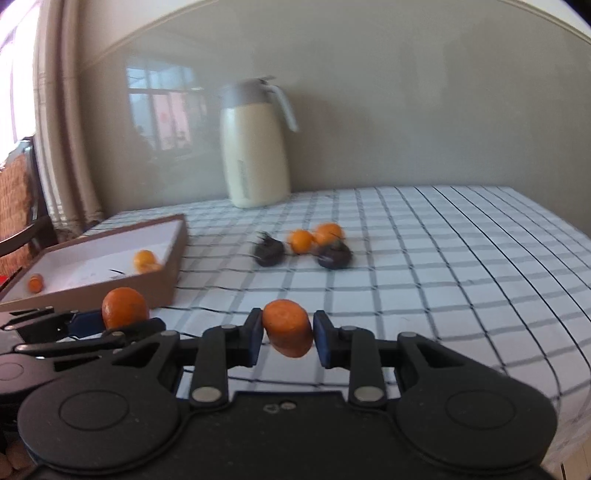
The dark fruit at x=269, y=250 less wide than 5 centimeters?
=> yes
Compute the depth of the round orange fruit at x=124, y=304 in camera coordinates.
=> 16.4 centimeters
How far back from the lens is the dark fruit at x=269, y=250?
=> 33.7 centimeters
